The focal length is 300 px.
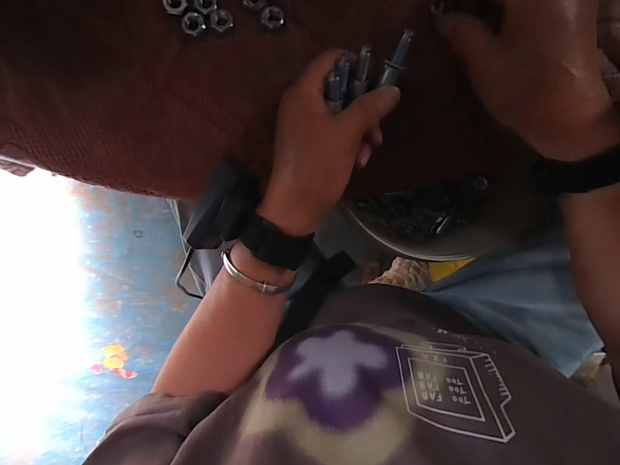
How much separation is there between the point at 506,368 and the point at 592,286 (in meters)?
0.100

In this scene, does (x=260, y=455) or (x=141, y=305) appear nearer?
(x=260, y=455)

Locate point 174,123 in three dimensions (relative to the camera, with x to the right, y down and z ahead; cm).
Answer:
(-10.6, -8.6, 24.1)

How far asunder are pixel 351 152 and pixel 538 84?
4.40 inches

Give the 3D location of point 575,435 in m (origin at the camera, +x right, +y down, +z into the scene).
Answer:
(0.144, 0.110, 0.160)

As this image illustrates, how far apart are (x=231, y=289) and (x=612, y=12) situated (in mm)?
338

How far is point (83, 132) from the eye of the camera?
0.233 m

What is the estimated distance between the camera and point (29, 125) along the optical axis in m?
0.228

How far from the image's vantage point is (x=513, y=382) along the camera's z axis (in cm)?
18.6

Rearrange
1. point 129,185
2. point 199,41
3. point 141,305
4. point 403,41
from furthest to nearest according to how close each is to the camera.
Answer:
point 141,305 > point 129,185 > point 199,41 > point 403,41

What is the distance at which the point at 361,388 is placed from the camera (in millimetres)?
180

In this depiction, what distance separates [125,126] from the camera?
0.779ft

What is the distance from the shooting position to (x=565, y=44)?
0.162 metres

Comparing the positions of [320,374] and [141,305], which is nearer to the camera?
[320,374]

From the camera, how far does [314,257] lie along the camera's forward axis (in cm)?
39.7

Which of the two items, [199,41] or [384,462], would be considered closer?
[384,462]

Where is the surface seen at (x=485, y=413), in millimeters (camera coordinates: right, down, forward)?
(100, 103, 169)

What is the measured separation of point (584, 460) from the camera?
150mm

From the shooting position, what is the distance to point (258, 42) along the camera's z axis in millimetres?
223

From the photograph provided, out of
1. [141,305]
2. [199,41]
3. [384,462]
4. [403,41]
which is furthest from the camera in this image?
[141,305]

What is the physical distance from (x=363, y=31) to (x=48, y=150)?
253 millimetres

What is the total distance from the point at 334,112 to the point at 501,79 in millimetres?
103

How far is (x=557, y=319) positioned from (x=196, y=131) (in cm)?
39.4
